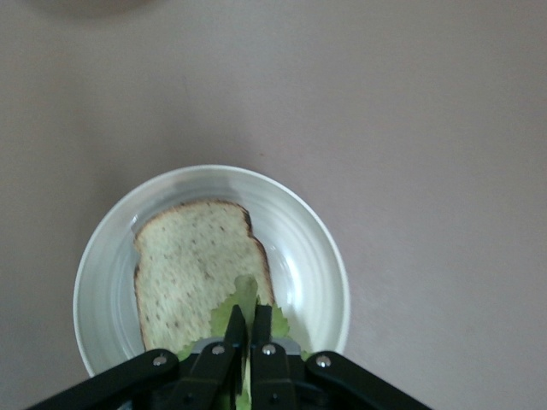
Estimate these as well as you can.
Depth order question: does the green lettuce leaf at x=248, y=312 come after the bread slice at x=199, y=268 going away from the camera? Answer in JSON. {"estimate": false}
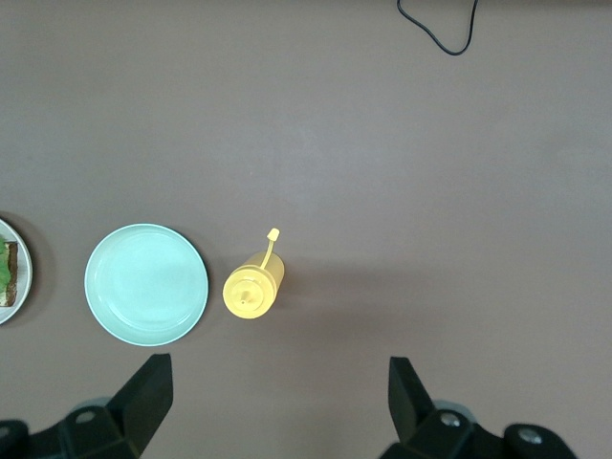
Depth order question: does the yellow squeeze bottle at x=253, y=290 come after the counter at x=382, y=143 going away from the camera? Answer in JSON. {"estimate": false}
